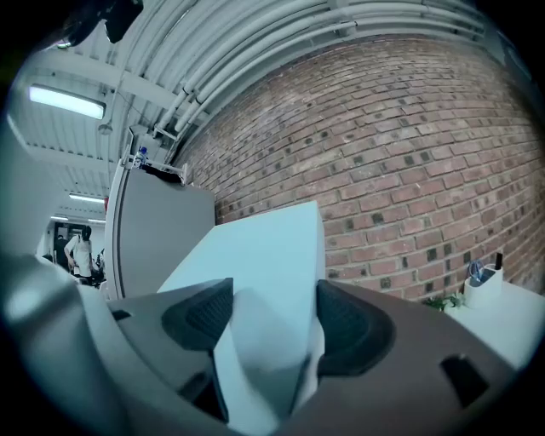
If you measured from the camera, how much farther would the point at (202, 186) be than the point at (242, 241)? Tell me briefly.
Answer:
My estimate is 34.4 inches.
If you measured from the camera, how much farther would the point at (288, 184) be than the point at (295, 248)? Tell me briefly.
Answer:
My estimate is 19.0 inches.
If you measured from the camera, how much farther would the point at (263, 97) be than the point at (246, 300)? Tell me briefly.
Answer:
My estimate is 26.7 inches.
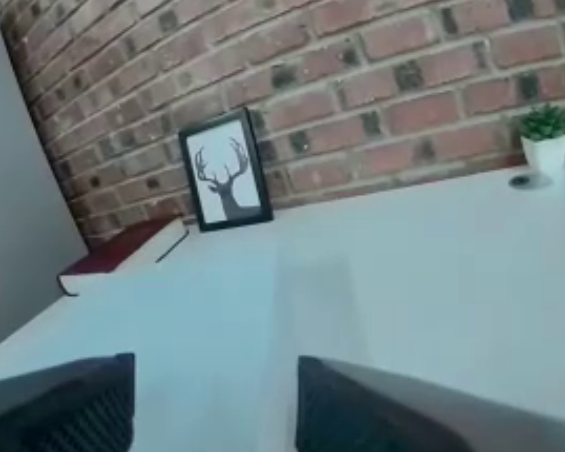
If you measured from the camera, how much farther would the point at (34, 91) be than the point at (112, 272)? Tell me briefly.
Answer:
My estimate is 8.7 inches.
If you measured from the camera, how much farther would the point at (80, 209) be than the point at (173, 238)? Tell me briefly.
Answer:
My estimate is 7.9 inches.
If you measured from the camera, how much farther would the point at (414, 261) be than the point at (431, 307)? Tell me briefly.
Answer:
My estimate is 2.7 inches.
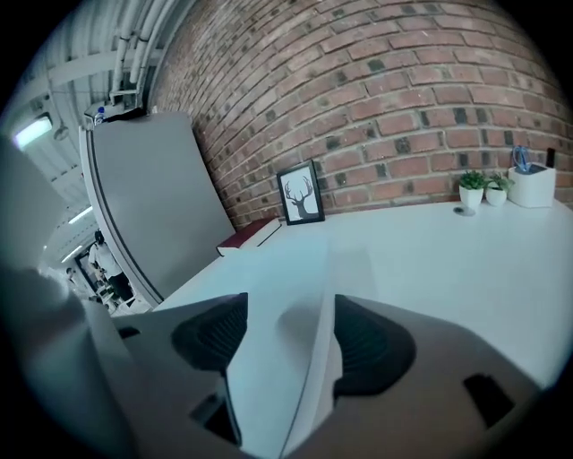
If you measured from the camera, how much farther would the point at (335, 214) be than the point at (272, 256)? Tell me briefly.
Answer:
My estimate is 4.2 inches.
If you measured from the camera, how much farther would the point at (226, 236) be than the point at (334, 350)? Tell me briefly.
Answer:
My estimate is 23.6 inches.
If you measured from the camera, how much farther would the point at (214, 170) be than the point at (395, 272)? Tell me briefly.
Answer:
My estimate is 20.9 inches.
